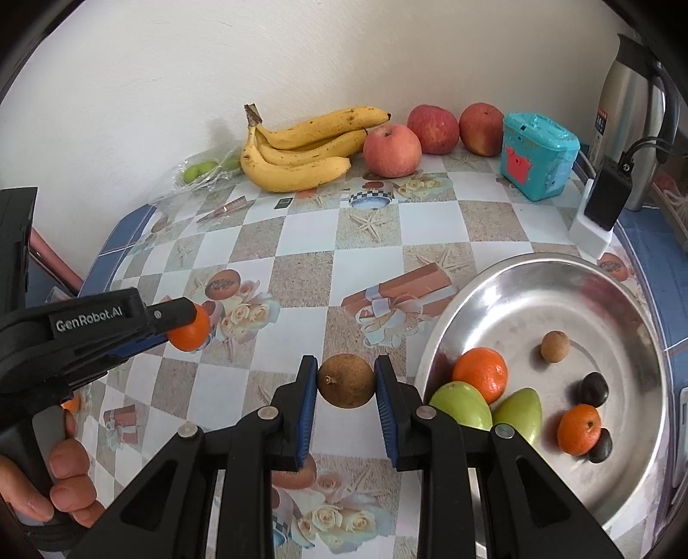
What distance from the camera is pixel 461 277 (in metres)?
0.212

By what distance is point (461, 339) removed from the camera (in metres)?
0.173

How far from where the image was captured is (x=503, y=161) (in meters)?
0.247

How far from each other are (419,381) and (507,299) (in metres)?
0.102

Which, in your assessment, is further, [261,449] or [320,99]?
[320,99]

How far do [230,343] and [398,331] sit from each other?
0.515 ft

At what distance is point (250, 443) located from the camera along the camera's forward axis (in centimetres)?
6.3

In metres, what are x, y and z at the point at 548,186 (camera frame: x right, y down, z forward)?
(0.232, -0.123, 0.211)

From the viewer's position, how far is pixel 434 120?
272 mm

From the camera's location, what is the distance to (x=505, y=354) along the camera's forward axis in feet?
0.558

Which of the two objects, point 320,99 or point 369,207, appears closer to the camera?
point 369,207

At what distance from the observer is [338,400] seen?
10.7 centimetres

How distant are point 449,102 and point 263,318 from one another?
41.4 cm

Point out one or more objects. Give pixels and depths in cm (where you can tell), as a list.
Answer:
- round brown fruit [345, 380]: 10.8 cm
- teal box [536, 155]: 18.7 cm
- small brown fruit [554, 345]: 14.3 cm
- charger [601, 201]
- kettle [632, 108]
- steel plate [601, 482]

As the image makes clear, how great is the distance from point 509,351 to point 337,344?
0.138 metres

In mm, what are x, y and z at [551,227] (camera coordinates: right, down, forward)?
(228, -75, 213)

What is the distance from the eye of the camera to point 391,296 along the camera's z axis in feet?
0.722

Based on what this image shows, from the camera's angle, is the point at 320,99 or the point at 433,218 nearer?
the point at 433,218
